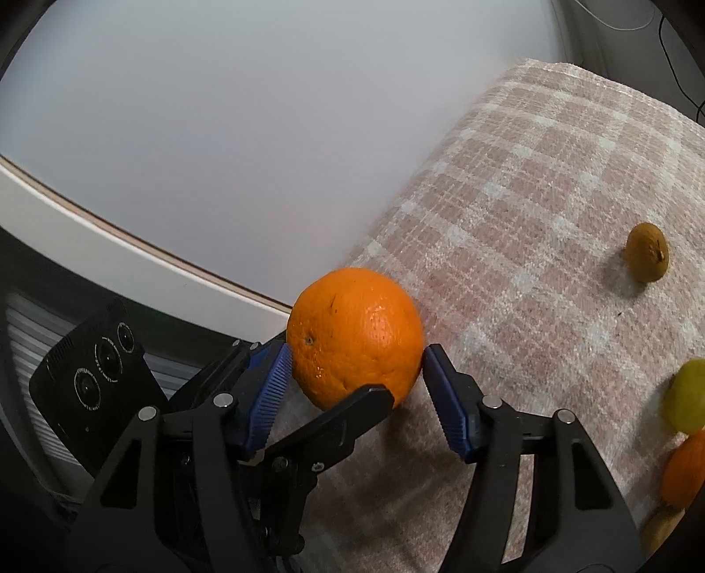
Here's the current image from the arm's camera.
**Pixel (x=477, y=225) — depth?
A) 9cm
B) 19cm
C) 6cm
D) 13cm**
D) 13cm

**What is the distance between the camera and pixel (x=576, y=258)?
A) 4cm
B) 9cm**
B) 9cm

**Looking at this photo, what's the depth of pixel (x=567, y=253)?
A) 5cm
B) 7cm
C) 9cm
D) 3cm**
C) 9cm

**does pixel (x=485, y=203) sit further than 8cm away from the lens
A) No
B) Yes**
B) Yes

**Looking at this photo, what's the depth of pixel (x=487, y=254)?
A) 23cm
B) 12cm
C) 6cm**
B) 12cm

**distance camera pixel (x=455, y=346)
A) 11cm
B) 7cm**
A) 11cm

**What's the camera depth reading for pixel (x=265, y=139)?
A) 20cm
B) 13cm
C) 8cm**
B) 13cm

